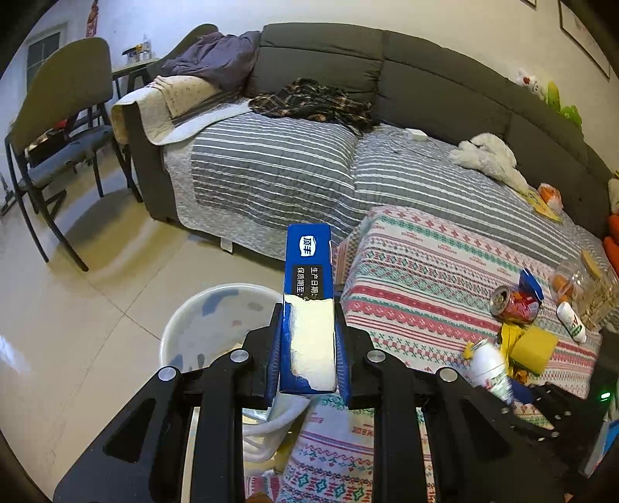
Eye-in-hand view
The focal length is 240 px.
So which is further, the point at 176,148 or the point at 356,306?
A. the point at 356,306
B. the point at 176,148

B.

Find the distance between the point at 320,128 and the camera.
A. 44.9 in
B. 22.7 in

B.

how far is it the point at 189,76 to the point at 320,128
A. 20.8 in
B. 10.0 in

A.

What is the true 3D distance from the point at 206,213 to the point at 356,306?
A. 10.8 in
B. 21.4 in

B.

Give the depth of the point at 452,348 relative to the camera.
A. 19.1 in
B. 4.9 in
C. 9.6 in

C.

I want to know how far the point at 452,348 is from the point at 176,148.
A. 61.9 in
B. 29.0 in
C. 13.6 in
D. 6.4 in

B.

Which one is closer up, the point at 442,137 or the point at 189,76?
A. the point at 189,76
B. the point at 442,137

A.

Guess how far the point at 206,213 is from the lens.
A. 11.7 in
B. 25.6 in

B.

